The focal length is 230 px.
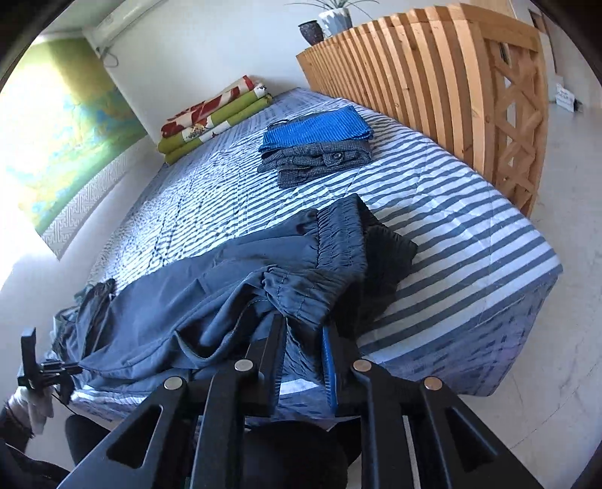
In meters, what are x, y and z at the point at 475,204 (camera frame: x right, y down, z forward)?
(0.215, -0.068, 0.222)

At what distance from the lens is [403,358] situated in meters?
0.170

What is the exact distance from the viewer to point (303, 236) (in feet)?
0.848

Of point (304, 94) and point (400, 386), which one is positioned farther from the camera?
point (304, 94)

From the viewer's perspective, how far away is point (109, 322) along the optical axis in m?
0.340

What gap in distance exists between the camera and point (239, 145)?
77.2 centimetres

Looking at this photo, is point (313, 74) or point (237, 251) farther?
point (313, 74)

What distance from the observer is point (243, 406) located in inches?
2.39

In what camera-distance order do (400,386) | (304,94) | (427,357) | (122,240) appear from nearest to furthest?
(400,386) < (427,357) < (122,240) < (304,94)

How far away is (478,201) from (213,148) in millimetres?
1133

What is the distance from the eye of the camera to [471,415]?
44 millimetres

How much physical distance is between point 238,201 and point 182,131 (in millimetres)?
1292

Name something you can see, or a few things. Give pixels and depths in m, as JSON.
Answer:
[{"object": "slatted wooden headboard", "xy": [433, 87], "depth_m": 0.269}, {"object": "folded green floral blanket", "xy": [215, 117], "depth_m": 1.238}]

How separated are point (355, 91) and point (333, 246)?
0.703 metres

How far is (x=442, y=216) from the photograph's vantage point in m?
0.239

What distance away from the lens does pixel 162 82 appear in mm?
1214

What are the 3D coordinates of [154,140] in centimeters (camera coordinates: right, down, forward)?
(-129.2, -105.6, 155.2)

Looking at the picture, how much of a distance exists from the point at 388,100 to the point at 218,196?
496mm
